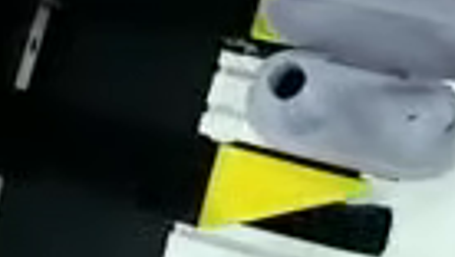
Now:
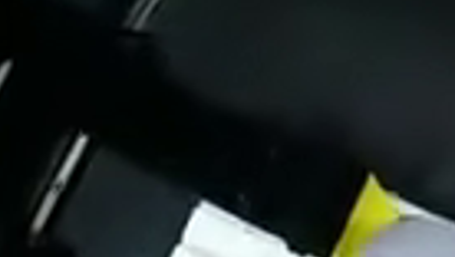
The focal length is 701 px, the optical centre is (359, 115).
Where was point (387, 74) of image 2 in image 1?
out of view
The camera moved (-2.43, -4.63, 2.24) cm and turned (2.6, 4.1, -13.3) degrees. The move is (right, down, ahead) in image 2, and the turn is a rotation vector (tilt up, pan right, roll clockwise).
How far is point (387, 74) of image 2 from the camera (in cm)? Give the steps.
In image 1: out of view, so can't triangulate
Depth ≈ 33.1 cm
